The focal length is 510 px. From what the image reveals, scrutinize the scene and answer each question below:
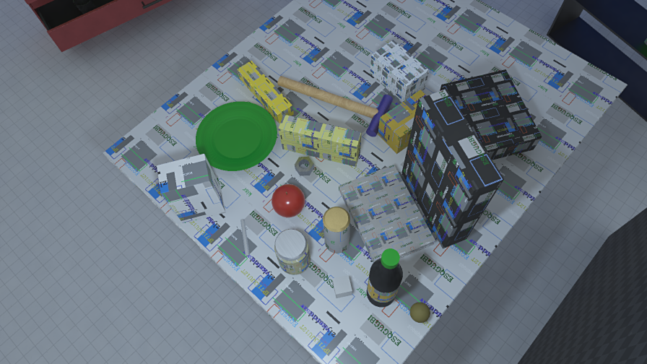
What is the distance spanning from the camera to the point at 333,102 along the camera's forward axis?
4.050ft

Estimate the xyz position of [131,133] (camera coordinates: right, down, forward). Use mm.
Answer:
(-466, -117, 1235)

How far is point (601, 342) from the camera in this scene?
3.226ft

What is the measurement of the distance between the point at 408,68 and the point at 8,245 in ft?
4.957

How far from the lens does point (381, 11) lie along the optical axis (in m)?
1.388

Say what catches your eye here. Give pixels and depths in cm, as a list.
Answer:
- box (190,188): 100.0 cm
- cube (342,287): 101.6 cm
- ball (419,312): 98.2 cm

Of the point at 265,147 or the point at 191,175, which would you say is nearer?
the point at 191,175

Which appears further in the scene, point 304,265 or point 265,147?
point 265,147

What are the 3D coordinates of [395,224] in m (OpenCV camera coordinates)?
(0.153, 0.090, 1.084)

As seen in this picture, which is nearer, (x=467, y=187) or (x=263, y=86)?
(x=467, y=187)

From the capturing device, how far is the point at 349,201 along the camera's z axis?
1112mm

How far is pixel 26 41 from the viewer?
7.241ft

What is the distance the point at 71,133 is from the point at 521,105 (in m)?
1.656

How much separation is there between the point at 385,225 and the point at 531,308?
32.34 inches

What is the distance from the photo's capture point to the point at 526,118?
114.9 centimetres

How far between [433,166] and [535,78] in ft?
1.658

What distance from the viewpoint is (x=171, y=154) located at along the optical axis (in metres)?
1.205

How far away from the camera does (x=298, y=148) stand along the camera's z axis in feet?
3.854
